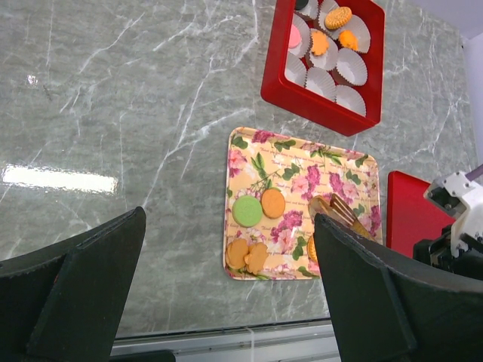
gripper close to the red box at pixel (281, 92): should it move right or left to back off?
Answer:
left
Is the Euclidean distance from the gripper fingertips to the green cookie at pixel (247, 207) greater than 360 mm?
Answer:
Nope
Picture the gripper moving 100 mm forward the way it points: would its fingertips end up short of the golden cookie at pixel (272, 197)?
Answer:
Yep
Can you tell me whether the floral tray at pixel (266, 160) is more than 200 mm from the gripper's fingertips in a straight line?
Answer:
Yep
